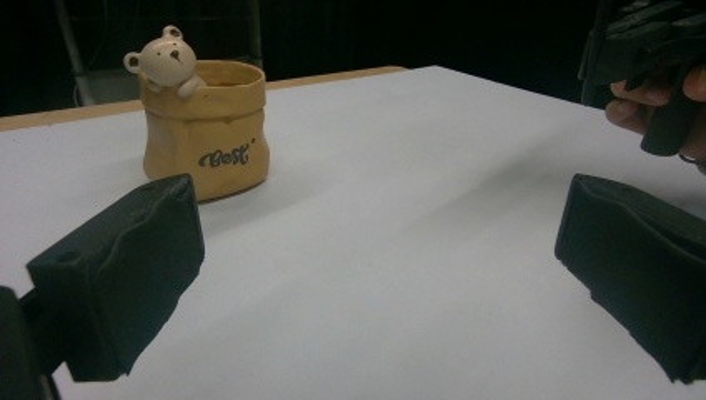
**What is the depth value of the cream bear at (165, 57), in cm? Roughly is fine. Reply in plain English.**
Seen from the camera, the cream bear at (165, 57) lies at a depth of 19 centimeters.

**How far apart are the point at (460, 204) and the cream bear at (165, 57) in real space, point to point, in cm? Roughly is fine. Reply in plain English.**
In the real scene, the point at (460, 204) and the cream bear at (165, 57) are separated by 21 centimeters, point to point.

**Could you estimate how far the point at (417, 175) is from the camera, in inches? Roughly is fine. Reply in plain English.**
Relative to the camera, the point at (417, 175) sits at a depth of 12 inches.

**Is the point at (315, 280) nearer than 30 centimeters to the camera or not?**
Yes

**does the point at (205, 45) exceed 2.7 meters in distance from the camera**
No

